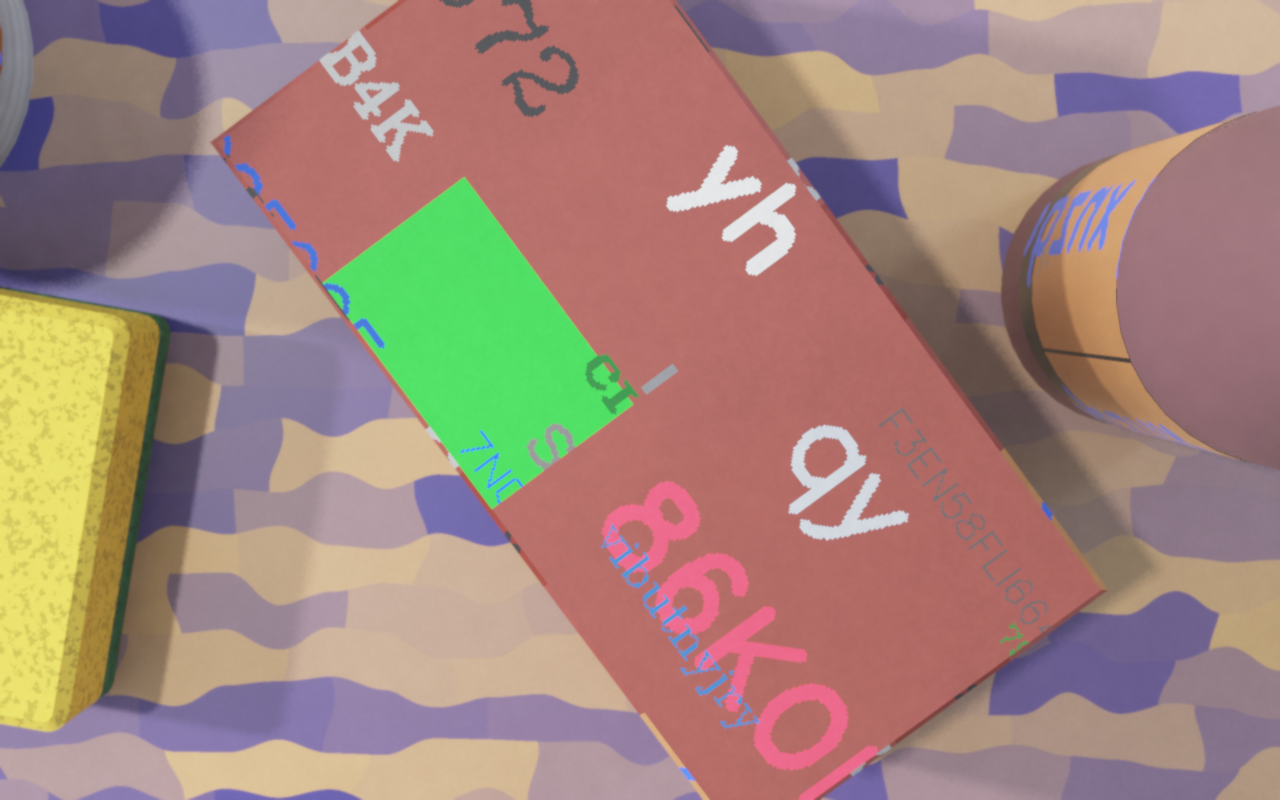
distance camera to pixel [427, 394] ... 0.234m
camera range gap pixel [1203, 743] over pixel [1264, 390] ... 0.104m
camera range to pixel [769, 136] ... 0.232m
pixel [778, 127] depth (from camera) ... 0.306m
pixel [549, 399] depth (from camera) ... 0.234m
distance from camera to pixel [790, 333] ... 0.234m
